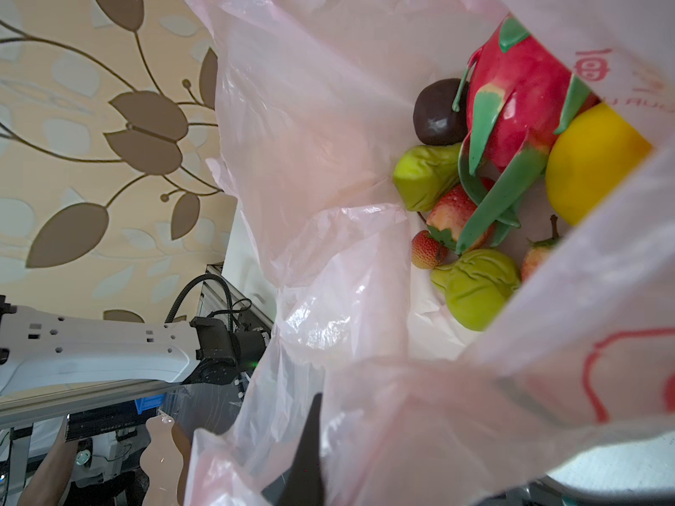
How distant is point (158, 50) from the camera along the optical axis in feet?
1.84

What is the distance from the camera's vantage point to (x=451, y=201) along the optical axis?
27.5 cm

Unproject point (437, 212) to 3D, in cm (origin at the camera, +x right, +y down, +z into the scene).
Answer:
(9.7, -3.7, 28.5)

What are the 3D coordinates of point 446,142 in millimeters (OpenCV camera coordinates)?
(102, -98, 276)

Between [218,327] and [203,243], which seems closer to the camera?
[218,327]

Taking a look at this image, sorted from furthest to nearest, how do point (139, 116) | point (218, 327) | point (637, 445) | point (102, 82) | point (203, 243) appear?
point (203, 243), point (139, 116), point (102, 82), point (218, 327), point (637, 445)

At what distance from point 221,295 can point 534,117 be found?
62.8cm

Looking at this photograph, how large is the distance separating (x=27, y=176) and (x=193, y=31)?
1.382 feet

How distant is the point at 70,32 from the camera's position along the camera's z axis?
467mm

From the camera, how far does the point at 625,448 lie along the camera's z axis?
223 millimetres

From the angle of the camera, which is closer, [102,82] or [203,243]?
[102,82]

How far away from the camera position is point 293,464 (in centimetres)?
6.5

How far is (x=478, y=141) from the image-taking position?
0.22m

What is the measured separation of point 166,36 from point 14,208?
422 mm

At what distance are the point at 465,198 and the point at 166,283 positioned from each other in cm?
72.3

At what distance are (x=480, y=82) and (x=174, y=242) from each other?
712 mm

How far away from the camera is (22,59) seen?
0.44m

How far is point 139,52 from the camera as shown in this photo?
54.0cm

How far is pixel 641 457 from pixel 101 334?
0.49m

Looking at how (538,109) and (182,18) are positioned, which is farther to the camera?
(182,18)

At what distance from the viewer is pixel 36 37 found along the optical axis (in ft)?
1.45

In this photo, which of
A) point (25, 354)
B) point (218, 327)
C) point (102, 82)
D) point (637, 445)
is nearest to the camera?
point (637, 445)

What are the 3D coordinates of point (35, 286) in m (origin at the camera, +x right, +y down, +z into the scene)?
(-0.602, 0.062, 0.529)
